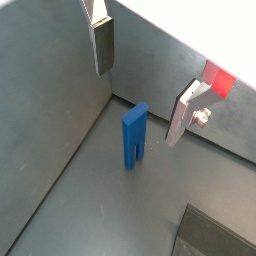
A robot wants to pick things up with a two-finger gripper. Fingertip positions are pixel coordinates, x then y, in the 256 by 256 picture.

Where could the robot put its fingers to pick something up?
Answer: [[110, 147], [157, 116]]

